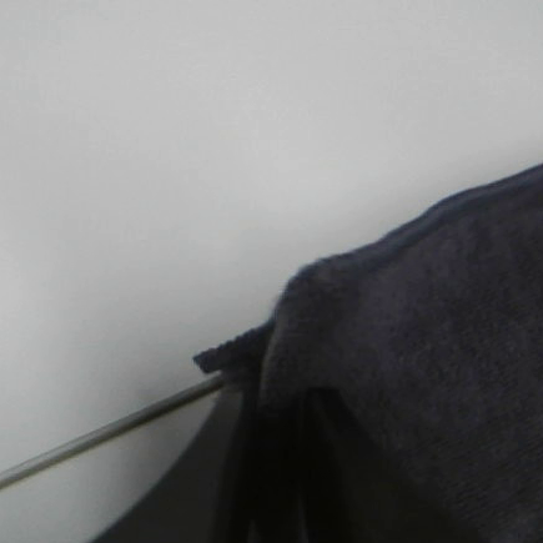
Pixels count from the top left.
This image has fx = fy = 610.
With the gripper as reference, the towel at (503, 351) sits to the right.
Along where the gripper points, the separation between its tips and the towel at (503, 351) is 6 centimeters.
